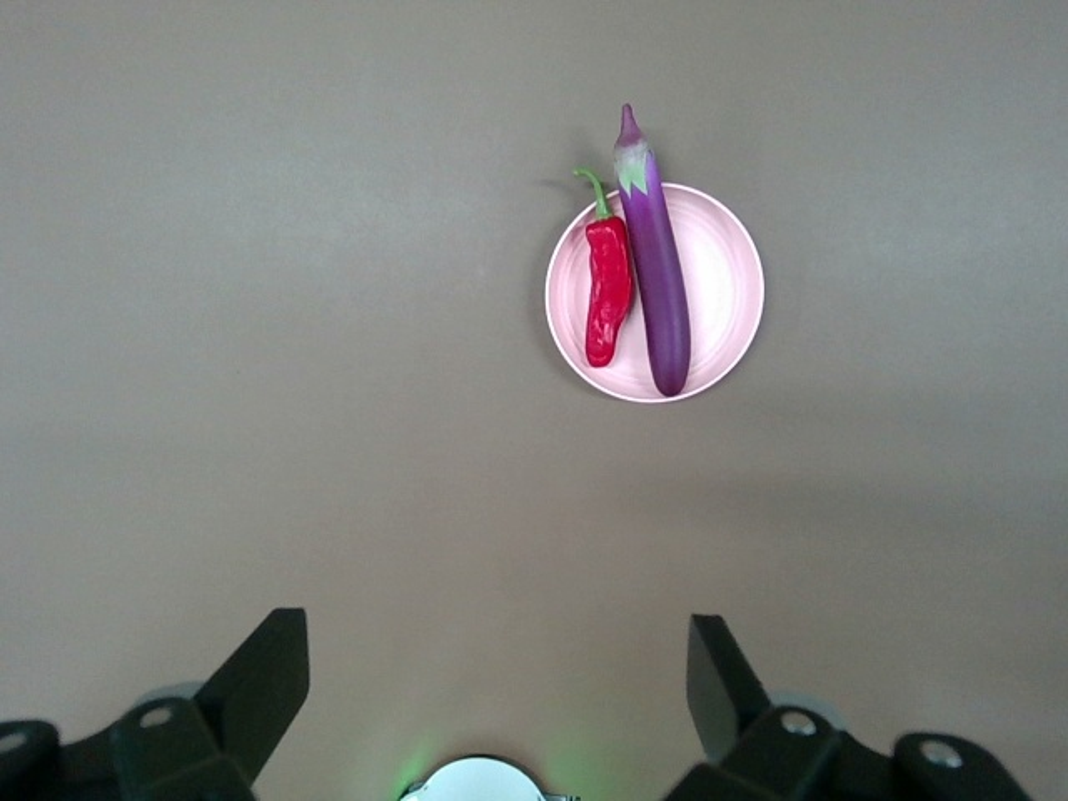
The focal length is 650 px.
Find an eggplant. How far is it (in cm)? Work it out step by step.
Location: (658, 267)
Endpoints: (627, 104), (679, 391)
Size in the image = √((679 - 627)² + (391 - 104)²) = 292 px
Physical size ≈ 25.4 cm
Depth = focal length · physical size / size in the image = 650 · 25.4 / 292 = 56.5 cm
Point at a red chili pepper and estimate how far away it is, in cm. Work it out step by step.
Location: (606, 234)
Endpoints: (600, 182), (612, 359)
Size in the image = √((612 - 600)² + (359 - 182)²) = 177 px
Physical size ≈ 15.8 cm
Depth = focal length · physical size / size in the image = 650 · 15.8 / 177 = 58.0 cm
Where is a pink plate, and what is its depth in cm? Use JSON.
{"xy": [718, 251], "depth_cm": 59.7}
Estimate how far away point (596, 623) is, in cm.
68.2
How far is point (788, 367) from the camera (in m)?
0.62
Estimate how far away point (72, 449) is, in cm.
67.6
